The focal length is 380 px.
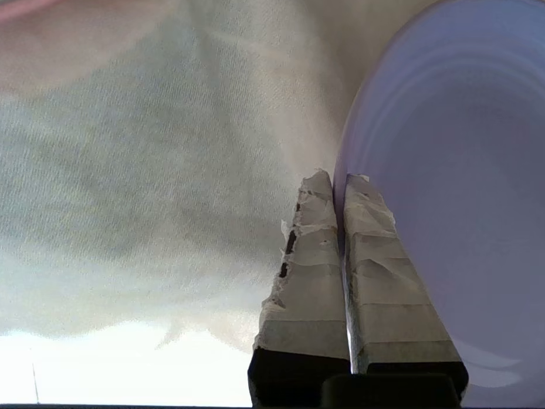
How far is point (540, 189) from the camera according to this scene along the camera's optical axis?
0.612 ft

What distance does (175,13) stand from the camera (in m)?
0.14

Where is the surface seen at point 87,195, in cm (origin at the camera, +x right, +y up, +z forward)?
(-6.6, 0.3, 14.3)

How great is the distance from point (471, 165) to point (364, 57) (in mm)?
73

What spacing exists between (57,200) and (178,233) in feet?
0.14

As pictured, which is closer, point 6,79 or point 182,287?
point 6,79

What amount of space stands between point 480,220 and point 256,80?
0.12m

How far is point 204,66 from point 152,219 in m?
0.06

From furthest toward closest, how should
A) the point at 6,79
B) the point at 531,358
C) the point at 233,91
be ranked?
the point at 531,358 → the point at 233,91 → the point at 6,79

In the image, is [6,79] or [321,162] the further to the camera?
[321,162]

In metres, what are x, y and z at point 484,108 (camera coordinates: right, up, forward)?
(0.102, 0.046, 0.176)

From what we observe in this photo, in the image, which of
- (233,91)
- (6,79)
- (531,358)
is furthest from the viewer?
(531,358)

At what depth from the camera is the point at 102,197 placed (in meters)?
0.14

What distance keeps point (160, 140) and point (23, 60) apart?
0.04 meters

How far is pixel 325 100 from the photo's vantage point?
152 mm

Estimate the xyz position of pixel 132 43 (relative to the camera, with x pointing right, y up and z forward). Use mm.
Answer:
(-47, 55, 135)

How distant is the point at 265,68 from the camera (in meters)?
0.15

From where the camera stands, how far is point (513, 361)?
175mm

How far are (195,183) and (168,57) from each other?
0.151 ft

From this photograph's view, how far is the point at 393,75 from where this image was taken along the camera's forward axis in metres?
0.16

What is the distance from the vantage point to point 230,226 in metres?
0.16

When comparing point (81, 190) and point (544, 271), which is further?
point (544, 271)

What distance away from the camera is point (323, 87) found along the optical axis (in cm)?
15.1
